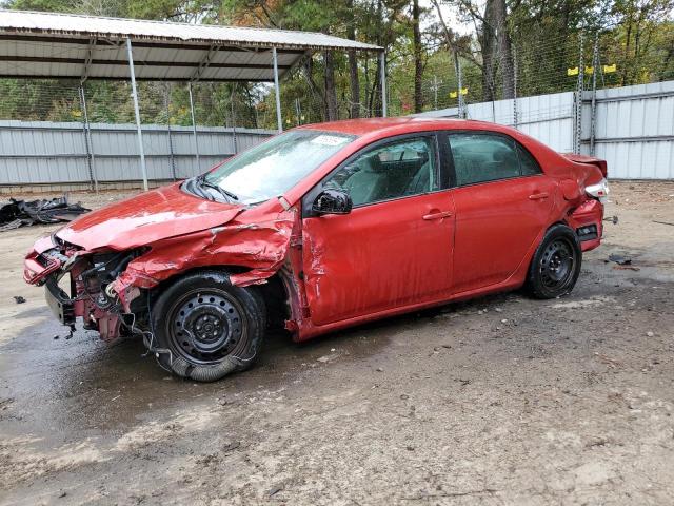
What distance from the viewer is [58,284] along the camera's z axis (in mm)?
3467

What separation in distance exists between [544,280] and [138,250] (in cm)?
343

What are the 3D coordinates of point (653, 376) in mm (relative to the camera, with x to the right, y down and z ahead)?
(1930, 755, 3297)

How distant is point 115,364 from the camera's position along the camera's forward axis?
12.5 feet

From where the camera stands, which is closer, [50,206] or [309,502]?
[309,502]

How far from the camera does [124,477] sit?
2500mm

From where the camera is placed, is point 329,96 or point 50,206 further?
point 329,96

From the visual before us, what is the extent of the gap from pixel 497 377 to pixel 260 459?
5.21 ft

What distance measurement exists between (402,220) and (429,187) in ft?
1.30

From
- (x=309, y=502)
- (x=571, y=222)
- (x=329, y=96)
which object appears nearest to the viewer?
(x=309, y=502)

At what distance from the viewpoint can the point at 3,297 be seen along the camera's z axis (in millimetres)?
5734

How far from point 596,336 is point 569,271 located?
42.2 inches

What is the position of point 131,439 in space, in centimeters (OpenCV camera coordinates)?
(-108, 97, 283)

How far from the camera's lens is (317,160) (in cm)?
378

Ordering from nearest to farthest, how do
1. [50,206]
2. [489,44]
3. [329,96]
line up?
[50,206], [329,96], [489,44]

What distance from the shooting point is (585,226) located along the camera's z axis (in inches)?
198

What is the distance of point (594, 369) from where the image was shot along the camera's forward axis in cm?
342

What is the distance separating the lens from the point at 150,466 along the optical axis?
2.57 meters

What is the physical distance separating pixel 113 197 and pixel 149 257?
14081mm

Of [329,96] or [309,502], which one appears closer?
[309,502]

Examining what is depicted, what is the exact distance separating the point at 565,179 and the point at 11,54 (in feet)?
47.7

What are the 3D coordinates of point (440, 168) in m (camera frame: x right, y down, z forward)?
(0.78, -0.64, 4.08)

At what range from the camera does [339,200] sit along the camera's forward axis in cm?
344
